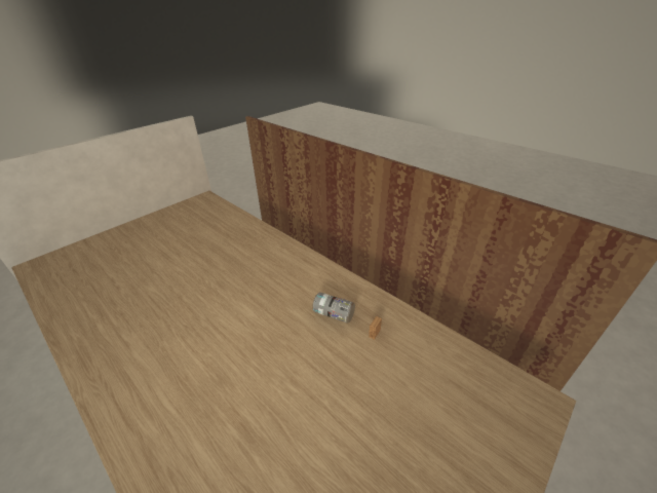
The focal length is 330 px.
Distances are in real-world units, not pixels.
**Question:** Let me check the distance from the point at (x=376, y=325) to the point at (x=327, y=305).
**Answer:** 15.9 centimeters.

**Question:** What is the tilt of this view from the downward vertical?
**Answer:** 53°.

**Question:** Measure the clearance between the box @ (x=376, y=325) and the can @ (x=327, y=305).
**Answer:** 7.2 centimeters.

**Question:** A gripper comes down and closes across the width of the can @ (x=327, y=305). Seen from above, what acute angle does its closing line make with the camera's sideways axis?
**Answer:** 66°.

